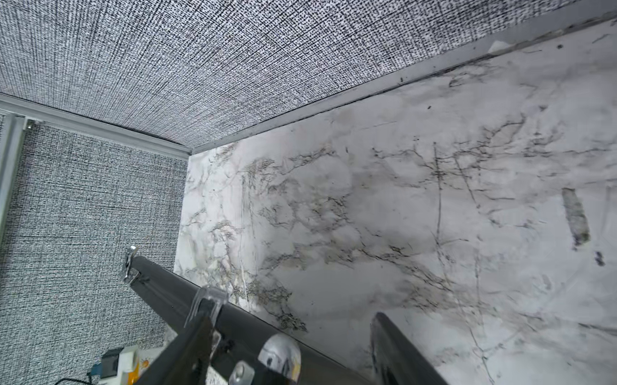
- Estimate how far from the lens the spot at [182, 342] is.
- 0.07 m.
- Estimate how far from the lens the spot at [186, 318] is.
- 0.17 m.
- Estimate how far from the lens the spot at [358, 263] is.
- 0.32 m.
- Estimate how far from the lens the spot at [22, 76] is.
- 0.43 m.
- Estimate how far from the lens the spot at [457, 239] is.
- 0.25 m.
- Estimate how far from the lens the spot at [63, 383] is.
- 0.58 m.
